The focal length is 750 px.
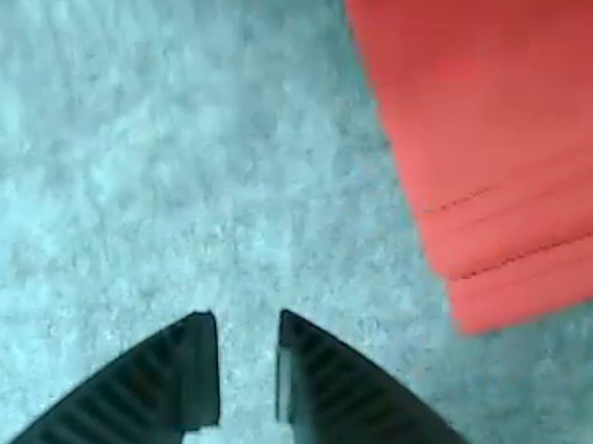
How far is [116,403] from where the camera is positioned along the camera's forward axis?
10.7 cm

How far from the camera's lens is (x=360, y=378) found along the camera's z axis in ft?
0.382

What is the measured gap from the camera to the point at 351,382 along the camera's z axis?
11.6cm

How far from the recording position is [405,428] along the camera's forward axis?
104mm

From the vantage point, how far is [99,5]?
144 mm

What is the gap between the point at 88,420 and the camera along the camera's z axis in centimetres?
10.3

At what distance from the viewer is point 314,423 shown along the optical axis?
0.107 m
